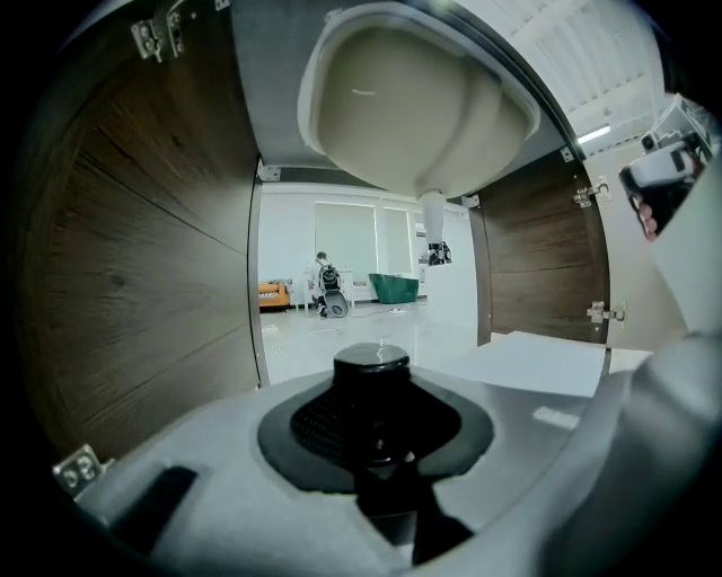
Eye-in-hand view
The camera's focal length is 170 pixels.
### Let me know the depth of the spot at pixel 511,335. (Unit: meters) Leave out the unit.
0.425

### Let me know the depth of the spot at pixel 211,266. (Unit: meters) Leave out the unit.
0.185

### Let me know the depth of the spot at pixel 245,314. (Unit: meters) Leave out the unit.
0.298

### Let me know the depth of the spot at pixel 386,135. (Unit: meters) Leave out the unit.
0.218

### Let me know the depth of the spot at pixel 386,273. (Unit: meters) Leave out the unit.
4.383

